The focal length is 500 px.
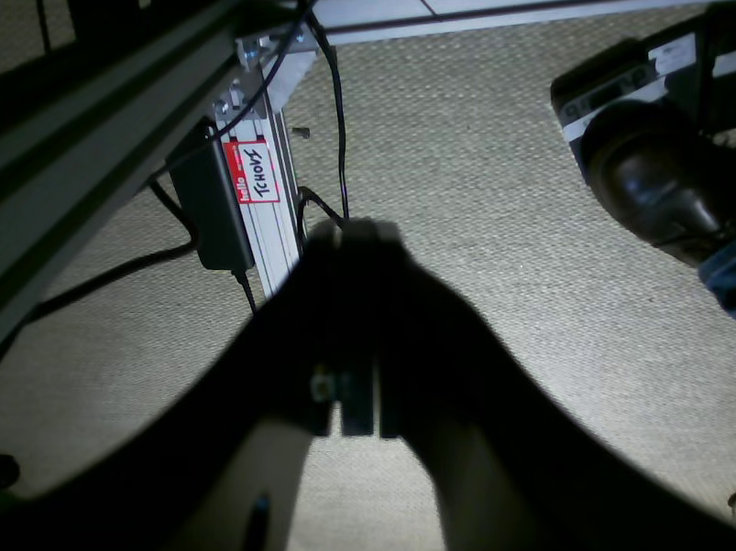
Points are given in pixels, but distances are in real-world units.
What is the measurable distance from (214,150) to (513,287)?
425 millimetres

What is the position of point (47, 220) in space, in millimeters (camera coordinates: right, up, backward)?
(-129, 22, -201)

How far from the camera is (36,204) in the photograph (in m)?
0.195

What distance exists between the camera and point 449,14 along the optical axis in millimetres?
443

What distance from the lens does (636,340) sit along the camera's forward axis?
0.733 meters

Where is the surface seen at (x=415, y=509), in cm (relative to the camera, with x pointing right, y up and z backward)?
(10.1, -49.7, -105.8)

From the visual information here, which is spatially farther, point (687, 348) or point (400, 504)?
point (400, 504)

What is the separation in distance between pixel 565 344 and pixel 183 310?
576 mm

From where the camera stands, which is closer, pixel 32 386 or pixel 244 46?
pixel 244 46

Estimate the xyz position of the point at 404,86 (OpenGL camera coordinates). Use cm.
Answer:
(3.9, 20.1, -53.8)

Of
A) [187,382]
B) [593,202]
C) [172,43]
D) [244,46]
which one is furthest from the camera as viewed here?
[187,382]

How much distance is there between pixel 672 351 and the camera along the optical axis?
0.739m

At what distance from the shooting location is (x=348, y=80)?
53.8cm

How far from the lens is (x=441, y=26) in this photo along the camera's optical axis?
0.450m

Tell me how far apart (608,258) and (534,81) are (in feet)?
0.858

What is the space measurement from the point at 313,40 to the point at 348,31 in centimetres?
3.5

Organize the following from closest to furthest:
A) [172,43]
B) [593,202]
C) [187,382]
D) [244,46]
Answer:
[172,43], [244,46], [593,202], [187,382]

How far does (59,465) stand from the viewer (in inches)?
42.17

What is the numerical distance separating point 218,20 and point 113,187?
20.7cm

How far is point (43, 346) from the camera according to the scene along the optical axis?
2.765 ft

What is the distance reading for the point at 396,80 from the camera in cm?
53.5

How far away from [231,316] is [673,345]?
65.7 cm
